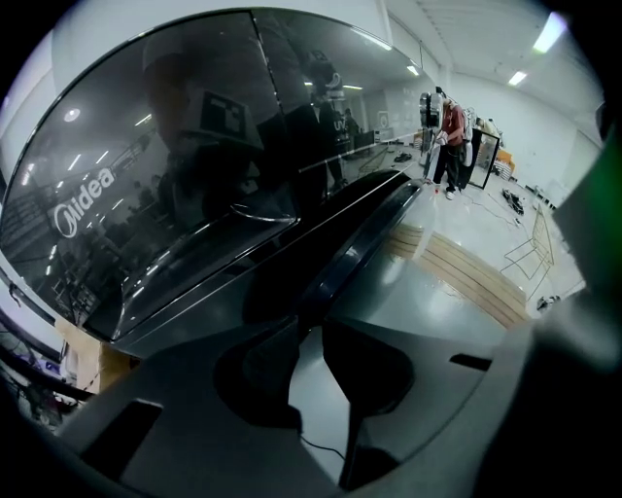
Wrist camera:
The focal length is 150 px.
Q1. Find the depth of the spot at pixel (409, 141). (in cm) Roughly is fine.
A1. 13 cm

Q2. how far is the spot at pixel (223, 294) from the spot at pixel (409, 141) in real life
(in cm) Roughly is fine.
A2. 23 cm

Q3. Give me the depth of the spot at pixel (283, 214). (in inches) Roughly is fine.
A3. 3 in

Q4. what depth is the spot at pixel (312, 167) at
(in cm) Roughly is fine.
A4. 8 cm

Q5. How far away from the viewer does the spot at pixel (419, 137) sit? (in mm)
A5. 139 mm

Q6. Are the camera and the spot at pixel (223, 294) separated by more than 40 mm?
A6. yep

